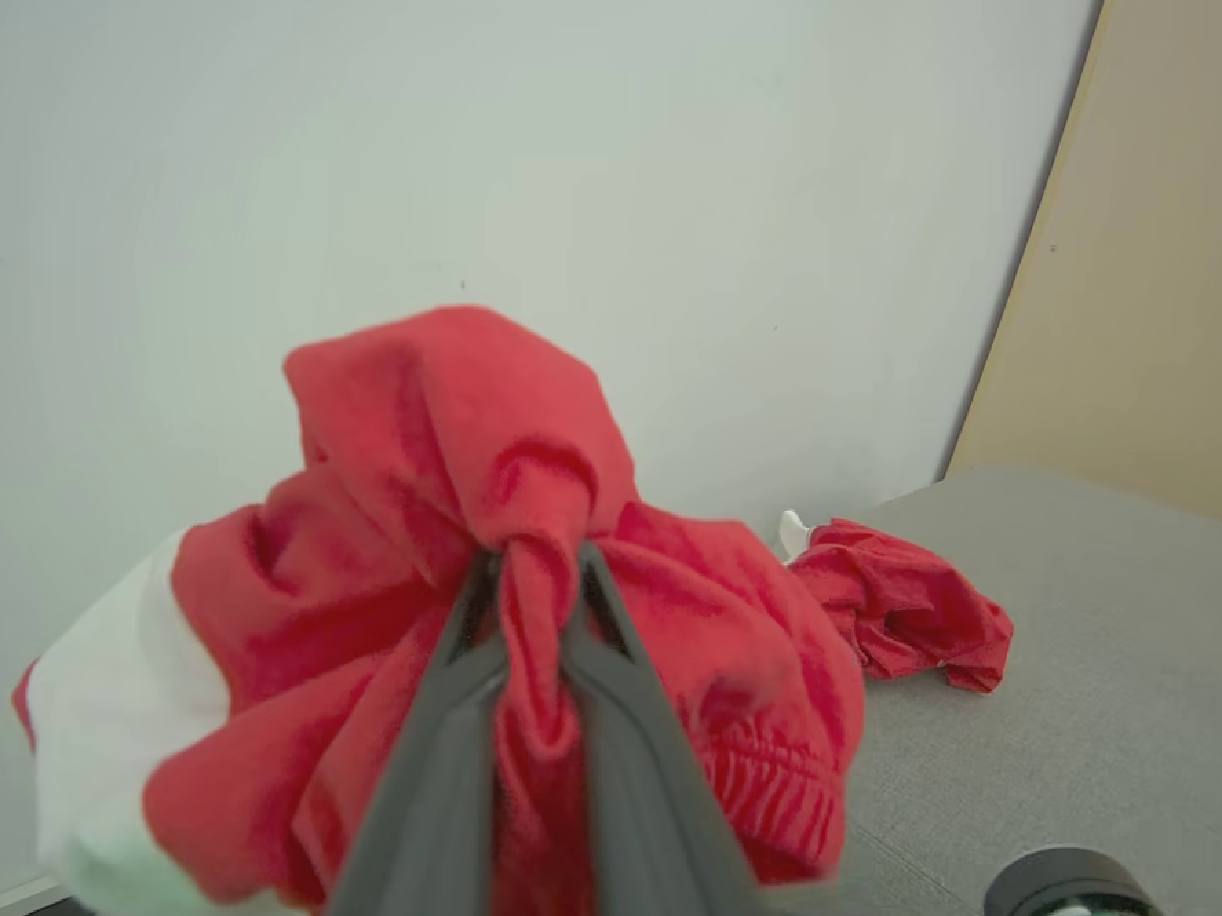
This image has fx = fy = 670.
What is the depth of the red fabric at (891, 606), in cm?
50.7
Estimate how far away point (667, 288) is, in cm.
83.1
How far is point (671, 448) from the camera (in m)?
0.950
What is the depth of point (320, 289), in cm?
57.3
